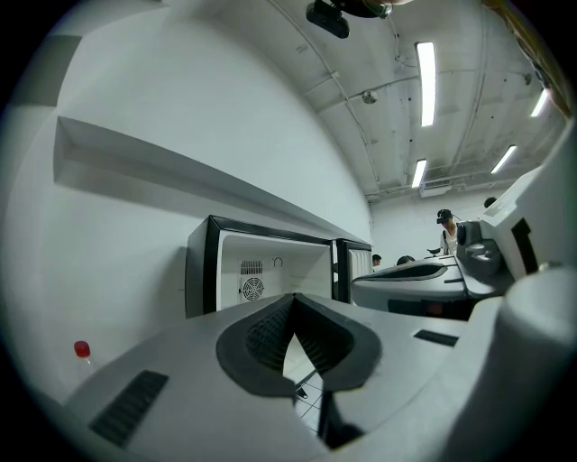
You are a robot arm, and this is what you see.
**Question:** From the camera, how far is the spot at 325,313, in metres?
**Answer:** 0.07

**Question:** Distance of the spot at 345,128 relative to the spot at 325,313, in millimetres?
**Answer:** 2487

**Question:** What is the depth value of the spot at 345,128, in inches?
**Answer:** 69

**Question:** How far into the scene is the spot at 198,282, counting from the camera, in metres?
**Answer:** 0.20

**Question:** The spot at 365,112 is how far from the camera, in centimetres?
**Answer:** 155

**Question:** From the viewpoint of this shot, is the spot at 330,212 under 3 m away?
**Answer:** yes

